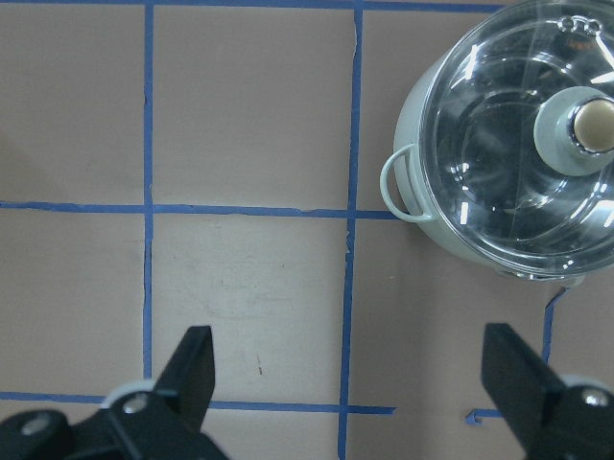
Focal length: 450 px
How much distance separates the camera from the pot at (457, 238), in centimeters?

39.3 centimeters

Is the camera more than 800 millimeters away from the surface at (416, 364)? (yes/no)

no

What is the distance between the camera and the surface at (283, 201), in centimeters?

52.7 centimeters

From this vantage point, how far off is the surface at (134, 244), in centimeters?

53.2 centimeters

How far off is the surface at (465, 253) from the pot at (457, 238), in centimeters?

4.2 centimeters

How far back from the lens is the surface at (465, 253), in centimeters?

42.7 centimeters

